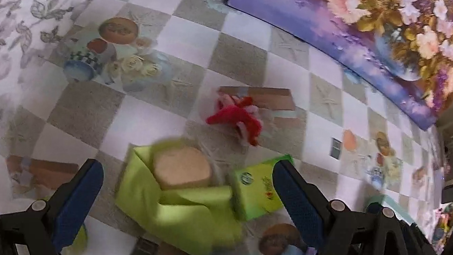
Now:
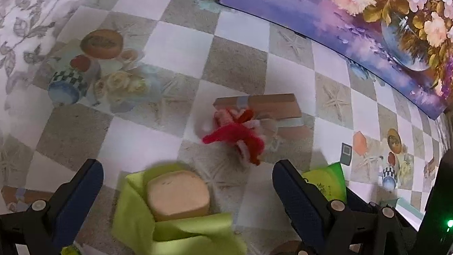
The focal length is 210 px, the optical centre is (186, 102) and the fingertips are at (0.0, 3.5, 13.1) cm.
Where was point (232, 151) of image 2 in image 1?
[232, 134]
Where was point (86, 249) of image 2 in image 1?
[88, 220]
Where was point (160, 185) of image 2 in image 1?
[166, 157]
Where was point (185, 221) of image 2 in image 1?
[188, 190]
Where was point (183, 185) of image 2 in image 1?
[187, 158]
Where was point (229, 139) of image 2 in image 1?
[230, 120]
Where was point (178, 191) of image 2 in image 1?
[182, 163]
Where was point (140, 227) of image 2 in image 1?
[146, 194]
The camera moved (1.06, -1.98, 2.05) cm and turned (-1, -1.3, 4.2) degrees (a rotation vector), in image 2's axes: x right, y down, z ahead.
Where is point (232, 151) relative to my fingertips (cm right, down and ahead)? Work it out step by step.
Same point in image 1: (232, 134)
Lens distortion: too large to triangulate
Estimated depth ≈ 18.0 cm
Right of the camera ≈ 4.1 cm
Down from the camera ≈ 4.4 cm
From the fingertips = (right, down, depth) - fingertips = (4.1, 4.4, 18.0) - (0.0, 3.5, 13.1) = (4.1, 0.9, 4.9) cm
Is that point where the fingertips would close? no
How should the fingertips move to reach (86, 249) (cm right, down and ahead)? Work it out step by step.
Same point in image 1: (88, 220)
Lens distortion: too large to triangulate
Estimated depth ≈ 13.4 cm
Right of the camera ≈ -8.7 cm
Down from the camera ≈ 12.8 cm
From the fingertips = (right, down, depth) - fingertips = (-8.7, 12.8, 13.4) - (0.0, 3.5, 13.1) = (-8.7, 9.3, 0.3) cm
Is that point where the fingertips would close? no
